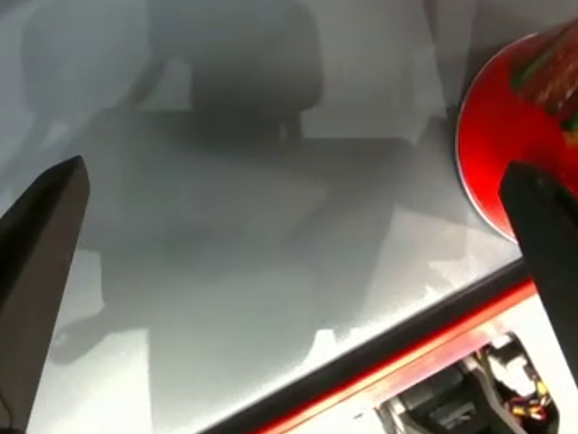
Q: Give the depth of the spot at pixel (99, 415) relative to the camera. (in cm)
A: approximately 15.7cm
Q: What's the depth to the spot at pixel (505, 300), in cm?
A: approximately 16.8cm
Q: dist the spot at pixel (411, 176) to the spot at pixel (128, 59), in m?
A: approximately 0.091m
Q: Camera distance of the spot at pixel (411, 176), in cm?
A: approximately 16.3cm
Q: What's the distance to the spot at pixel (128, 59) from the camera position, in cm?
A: approximately 15.4cm
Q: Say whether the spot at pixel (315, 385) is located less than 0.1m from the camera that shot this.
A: no
